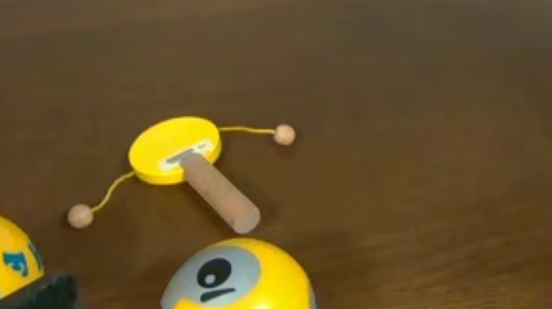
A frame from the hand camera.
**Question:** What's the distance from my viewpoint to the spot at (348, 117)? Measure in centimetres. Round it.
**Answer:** about 37 centimetres

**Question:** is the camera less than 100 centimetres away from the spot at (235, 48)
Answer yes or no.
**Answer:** yes

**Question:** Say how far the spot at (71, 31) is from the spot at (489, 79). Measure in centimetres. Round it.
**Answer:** about 31 centimetres

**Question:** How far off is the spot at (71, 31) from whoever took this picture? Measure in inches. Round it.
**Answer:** about 19 inches

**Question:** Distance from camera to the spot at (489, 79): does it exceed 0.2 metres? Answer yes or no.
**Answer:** yes

